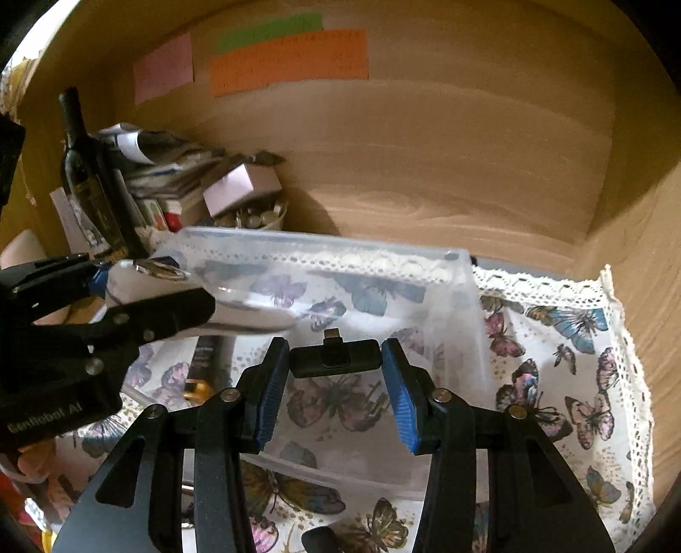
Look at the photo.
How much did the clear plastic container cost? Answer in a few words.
Can't tell from the photo

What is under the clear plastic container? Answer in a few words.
A lace-edged butterfly-print cloth

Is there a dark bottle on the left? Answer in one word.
Yes

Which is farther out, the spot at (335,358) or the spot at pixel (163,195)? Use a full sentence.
Ranking the spot at (335,358) and the spot at pixel (163,195) by depth, the farther comes out as the spot at pixel (163,195).

